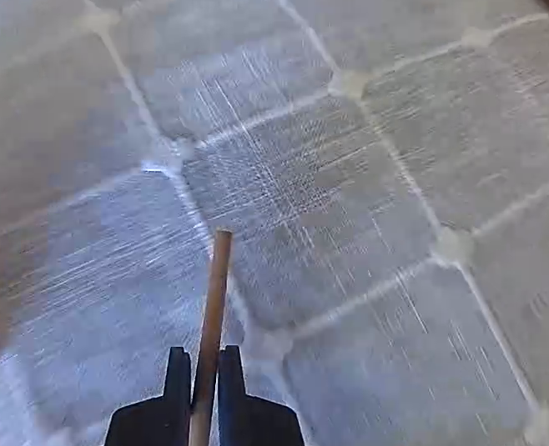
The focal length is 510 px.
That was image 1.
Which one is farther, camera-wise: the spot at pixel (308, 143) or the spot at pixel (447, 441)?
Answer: the spot at pixel (308, 143)
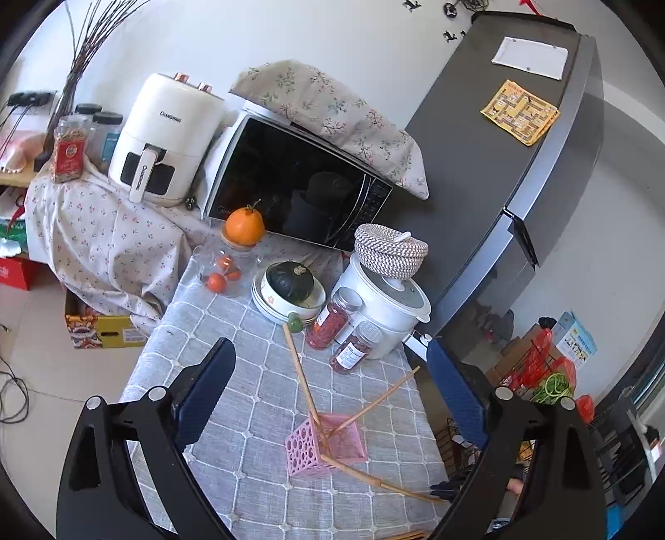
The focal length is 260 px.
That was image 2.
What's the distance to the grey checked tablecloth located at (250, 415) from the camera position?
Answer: about 0.346 m
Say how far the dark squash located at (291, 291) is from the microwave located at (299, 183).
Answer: about 0.253 m
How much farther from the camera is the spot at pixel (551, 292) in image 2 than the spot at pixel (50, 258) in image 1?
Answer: 1.805 m
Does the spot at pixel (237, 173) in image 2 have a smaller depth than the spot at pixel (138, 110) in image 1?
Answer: no
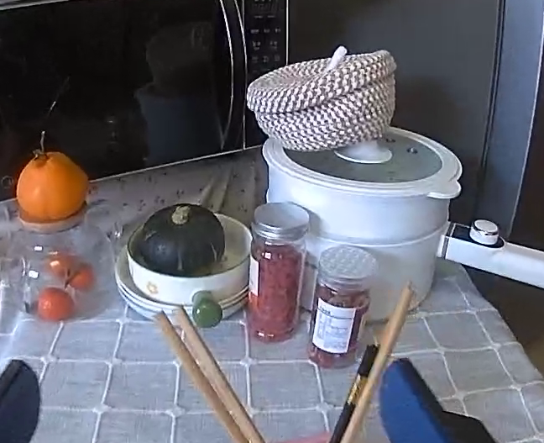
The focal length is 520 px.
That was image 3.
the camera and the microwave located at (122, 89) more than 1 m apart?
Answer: no
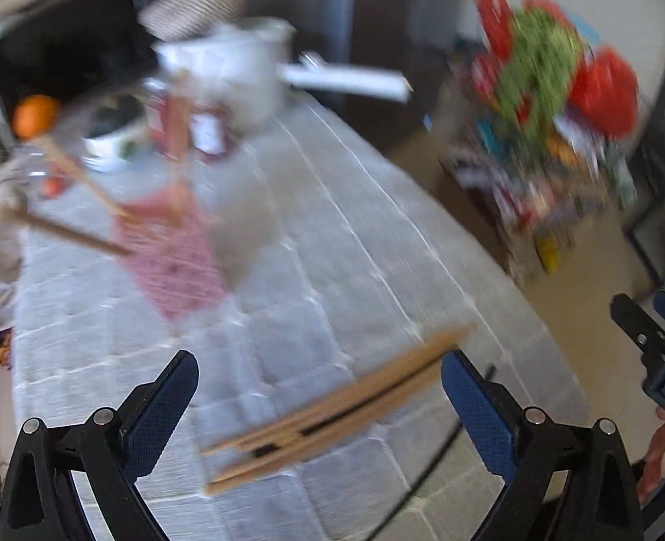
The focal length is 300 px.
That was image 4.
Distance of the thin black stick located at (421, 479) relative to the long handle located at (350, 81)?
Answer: about 0.531 m
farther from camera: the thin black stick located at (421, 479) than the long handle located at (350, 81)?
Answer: no
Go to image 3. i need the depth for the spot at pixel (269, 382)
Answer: about 0.515 m
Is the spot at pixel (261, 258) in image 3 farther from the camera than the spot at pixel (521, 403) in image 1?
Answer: yes
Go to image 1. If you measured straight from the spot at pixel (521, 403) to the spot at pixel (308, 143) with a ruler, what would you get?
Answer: about 0.120 m
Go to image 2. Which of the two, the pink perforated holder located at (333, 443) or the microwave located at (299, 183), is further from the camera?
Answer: the microwave
